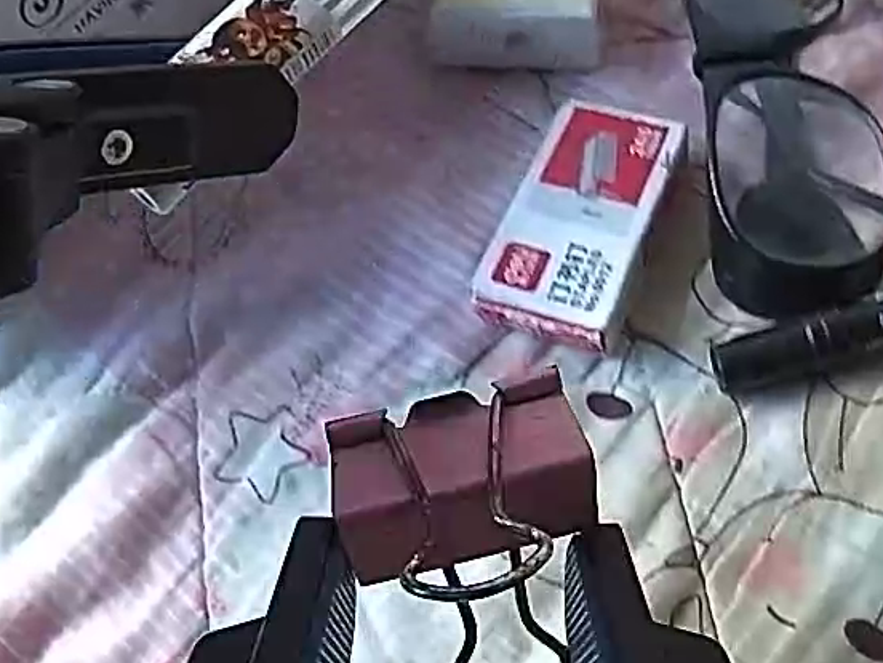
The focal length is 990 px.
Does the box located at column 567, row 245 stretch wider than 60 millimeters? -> No.
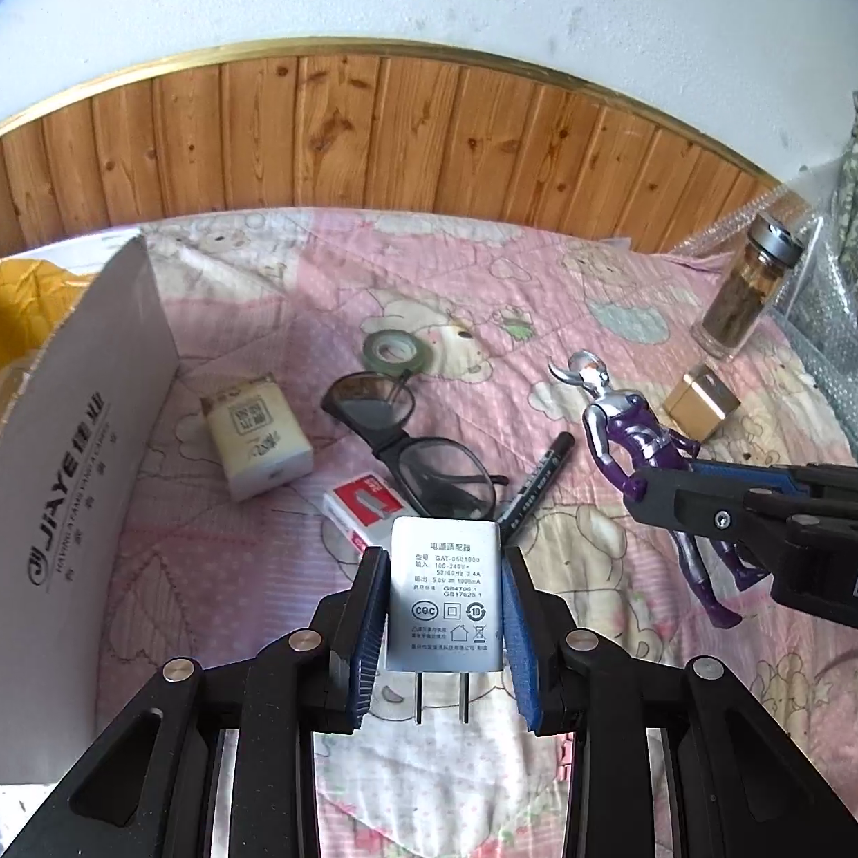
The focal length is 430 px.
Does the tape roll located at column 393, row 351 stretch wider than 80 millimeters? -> No.
